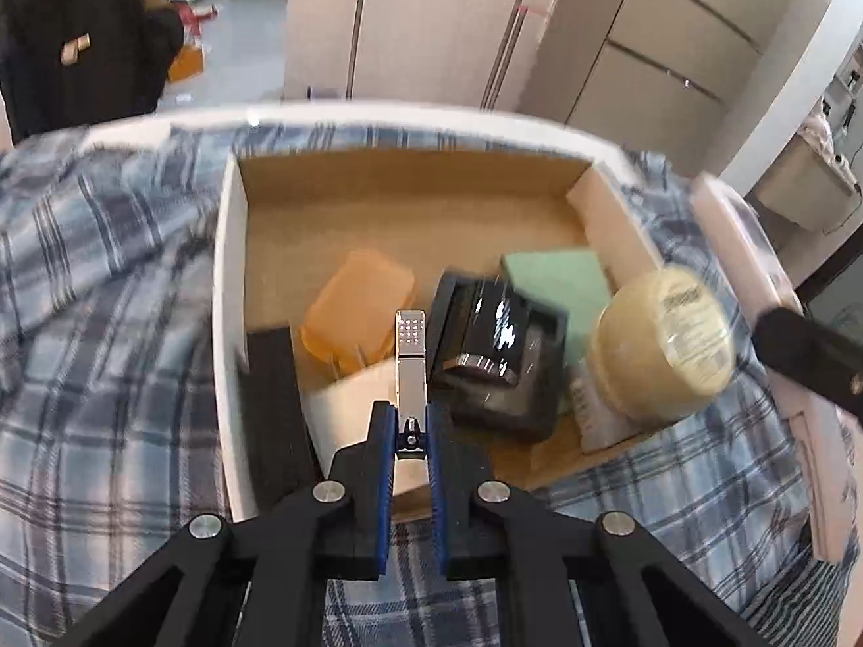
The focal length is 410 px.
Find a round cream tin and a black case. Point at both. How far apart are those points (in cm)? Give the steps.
Round cream tin: at (666, 342), depth ≈ 14.2 cm
Black case: at (497, 355), depth ≈ 15.7 cm
Offset across the image ≈ 7.1 cm
Depth offset = 15.7 − 14.2 = 1.5 cm
Distance = √(offset across the image² + depth offset²) = √(7.1² + 1.5²) = 7.3 cm
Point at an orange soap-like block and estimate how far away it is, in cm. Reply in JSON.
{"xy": [359, 311], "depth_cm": 18.2}
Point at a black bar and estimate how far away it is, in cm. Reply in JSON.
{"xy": [274, 391], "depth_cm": 14.2}
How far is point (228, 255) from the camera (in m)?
0.17
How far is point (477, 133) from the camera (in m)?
0.33
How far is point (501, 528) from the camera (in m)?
0.07
